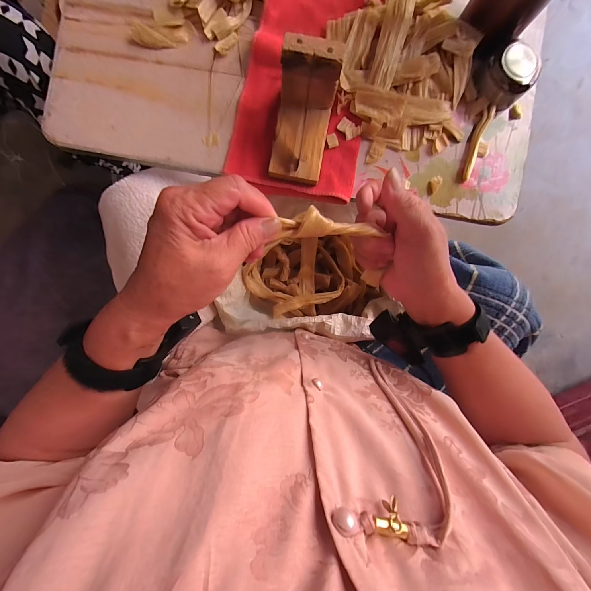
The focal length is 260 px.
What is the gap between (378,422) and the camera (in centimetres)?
19.9

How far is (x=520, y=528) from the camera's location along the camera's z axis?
145mm

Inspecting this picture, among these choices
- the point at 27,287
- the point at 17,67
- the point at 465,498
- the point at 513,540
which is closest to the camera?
the point at 513,540

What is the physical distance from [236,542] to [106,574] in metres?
0.05

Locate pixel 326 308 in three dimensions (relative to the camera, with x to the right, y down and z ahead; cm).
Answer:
(5.7, 2.4, 48.7)

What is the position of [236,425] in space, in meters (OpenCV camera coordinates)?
(-0.037, 0.081, 0.164)

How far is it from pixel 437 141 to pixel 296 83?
18.9cm

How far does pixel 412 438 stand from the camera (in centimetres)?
18.9

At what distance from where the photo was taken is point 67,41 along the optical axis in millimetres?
317

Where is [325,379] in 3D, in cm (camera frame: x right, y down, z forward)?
(2.7, 7.5, 23.4)

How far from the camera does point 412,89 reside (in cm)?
32.3

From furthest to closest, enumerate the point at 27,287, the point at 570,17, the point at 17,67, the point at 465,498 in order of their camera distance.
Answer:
the point at 570,17 → the point at 27,287 → the point at 17,67 → the point at 465,498

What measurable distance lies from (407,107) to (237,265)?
0.991ft

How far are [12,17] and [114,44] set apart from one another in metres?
0.19

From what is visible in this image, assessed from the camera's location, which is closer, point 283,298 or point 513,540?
point 513,540

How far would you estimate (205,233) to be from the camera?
0.564 ft

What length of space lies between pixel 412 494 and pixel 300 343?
158 mm

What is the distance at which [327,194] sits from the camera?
321 millimetres

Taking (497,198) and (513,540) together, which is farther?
(497,198)

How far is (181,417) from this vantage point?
17.3 centimetres

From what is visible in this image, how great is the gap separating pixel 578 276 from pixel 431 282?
951mm

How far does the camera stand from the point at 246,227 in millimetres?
184
